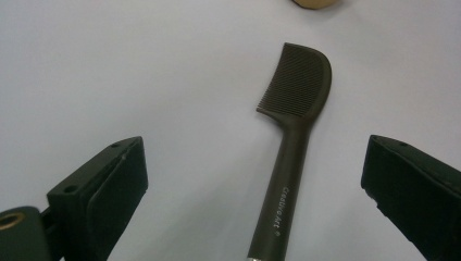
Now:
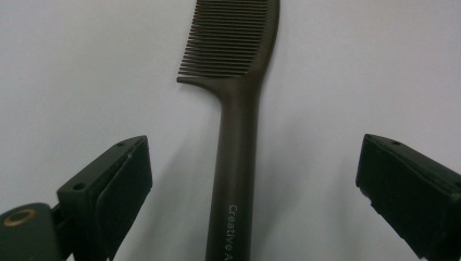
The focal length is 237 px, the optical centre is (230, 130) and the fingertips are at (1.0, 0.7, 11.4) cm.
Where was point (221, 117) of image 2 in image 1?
[281, 142]
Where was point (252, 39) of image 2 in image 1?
[310, 95]
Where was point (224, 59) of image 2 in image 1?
[289, 104]
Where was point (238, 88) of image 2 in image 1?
[296, 123]
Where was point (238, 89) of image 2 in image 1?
[296, 124]
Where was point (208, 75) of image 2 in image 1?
[277, 111]
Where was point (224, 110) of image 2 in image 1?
[284, 137]
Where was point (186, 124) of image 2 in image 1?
[255, 139]
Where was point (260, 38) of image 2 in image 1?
[316, 96]
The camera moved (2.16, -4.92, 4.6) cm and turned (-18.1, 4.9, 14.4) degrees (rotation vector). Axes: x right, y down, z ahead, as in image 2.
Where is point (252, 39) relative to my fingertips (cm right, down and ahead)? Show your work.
Same point in image 1: (310, 95)
Lens distortion: small
Corrected for the turn = (310, 95) rotated by (18.1, -4.9, -14.4) degrees = (274, -4)
Parallax in y = -4 - 39 = -43 px
Pixels from centre = -4 - 130 = -134 px
Depth = (focal length * move down - pixels from centre * move ahead) / parallax = (237 * (-4.92) - (-134) * 4.6) / (-43) = (-1166.04 - (-616.4)) / (-43) = -549.64 / (-43) = 12.8 cm
Right of the camera = (x - centre x) * depth / focal length = (252 - 230) * 12.8 / 237 = 1.2 cm
Down from the camera = (y - centre y) * depth / focal length = (39 - 130) * 12.8 / 237 = -4.9 cm
From the fingertips = (right, down, depth) - fingertips = (1.2, -4.9, 12.8) - (1.0, 0.7, 11.4) = (0.2, -5.6, 1.4) cm
Is that point where the fingertips would close? no
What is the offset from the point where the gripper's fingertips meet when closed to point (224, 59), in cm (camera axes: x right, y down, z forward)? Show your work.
Same point in image 1: (289, 104)
Lens distortion: small
Corrected for the turn = (289, 104) rotated by (18.1, -4.9, -14.4) degrees = (254, 12)
Parallax in y = 12 - 59 = -47 px
Pixels from centre = 12 - 130 = -118 px
Depth = (focal length * move down - pixels from centre * move ahead) / parallax = (237 * (-4.92) - (-118) * 4.6) / (-47) = (-1166.04 - (-542.8)) / (-47) = -623.24 / (-47) = 13.3 cm
Right of the camera = (x - centre x) * depth / focal length = (224 - 230) * 13.3 / 237 = -0.3 cm
Down from the camera = (y - centre y) * depth / focal length = (59 - 130) * 13.3 / 237 = -4.0 cm
From the fingertips = (right, down, depth) - fingertips = (-0.3, -4.0, 13.3) - (1.0, 0.7, 11.4) = (-1.3, -4.7, 1.9) cm
Is that point where the fingertips would close? no
